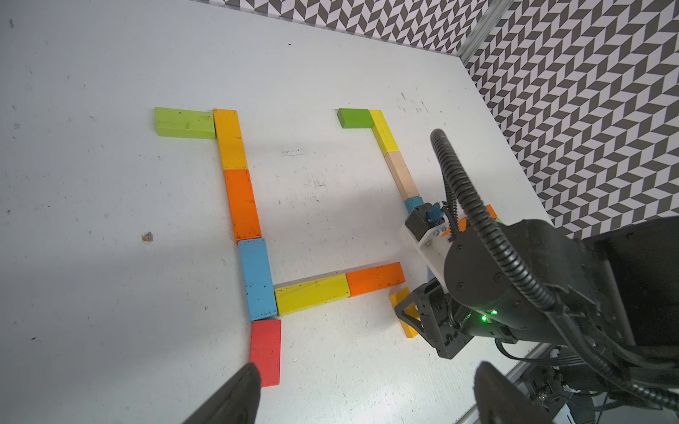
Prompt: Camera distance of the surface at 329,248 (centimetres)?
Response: 34.5

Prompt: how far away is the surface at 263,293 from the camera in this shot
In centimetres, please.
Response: 27.9

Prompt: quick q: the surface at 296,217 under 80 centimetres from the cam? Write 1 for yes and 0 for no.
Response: 1

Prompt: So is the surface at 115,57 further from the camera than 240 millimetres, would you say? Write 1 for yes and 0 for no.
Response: 1

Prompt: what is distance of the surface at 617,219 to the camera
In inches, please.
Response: 20.6

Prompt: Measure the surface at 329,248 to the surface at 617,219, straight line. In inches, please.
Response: 26.2

